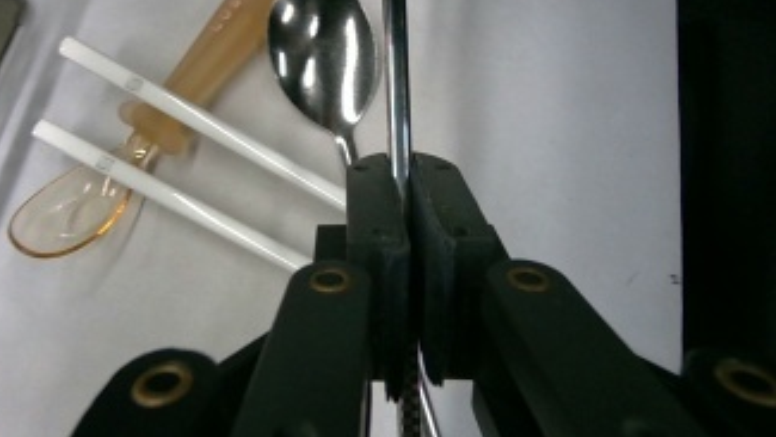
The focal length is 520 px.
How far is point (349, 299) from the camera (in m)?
0.067
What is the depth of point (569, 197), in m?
0.163
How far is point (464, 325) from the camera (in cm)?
7.9
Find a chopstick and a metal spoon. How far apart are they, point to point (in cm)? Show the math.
Chopstick: at (82, 56), depth ≈ 17.0 cm
Metal spoon: at (318, 25), depth ≈ 16.8 cm
Offset across the image ≈ 7.9 cm
Depth offset = 17.0 - 16.8 = 0.2 cm
Distance = sqrt(offset across the image^2 + depth offset^2) = sqrt(7.9^2 + 0.2^2) = 7.9 cm
